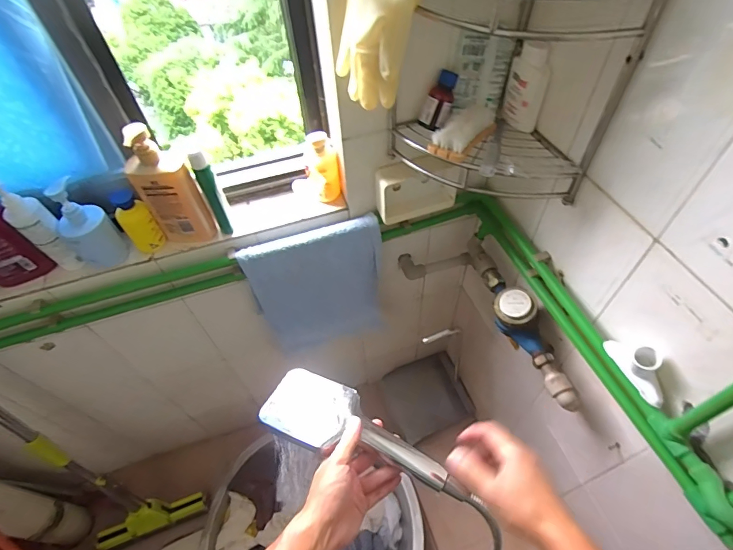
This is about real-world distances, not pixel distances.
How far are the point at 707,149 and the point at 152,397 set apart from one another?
136.7cm

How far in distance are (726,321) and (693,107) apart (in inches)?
10.12

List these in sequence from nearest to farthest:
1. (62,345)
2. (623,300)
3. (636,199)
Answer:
1. (636,199)
2. (623,300)
3. (62,345)

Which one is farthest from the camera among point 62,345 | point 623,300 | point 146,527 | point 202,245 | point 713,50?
point 146,527

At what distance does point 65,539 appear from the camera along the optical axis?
1263 millimetres

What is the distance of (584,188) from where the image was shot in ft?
2.155

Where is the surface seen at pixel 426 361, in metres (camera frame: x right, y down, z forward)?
(0.236, 0.341, 1.608)

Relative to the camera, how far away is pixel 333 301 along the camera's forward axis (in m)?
1.025

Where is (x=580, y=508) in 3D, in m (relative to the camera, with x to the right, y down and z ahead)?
(0.485, 0.528, 0.920)

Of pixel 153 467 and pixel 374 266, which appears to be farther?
pixel 153 467

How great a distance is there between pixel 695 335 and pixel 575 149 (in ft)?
1.044

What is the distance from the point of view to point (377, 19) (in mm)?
522

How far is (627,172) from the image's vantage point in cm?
56.8

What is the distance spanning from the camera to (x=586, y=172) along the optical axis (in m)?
0.633

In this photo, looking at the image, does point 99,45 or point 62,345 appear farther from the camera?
point 62,345

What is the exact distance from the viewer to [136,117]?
0.677 m

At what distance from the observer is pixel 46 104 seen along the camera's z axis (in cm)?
65.3

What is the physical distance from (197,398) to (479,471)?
1.091 meters

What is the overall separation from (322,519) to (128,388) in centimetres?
93.9

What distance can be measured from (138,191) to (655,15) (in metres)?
0.778

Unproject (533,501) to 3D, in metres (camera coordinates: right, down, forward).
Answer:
(0.171, 0.231, 0.414)

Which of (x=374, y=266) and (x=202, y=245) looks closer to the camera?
(x=202, y=245)

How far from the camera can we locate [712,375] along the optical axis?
21.24 inches
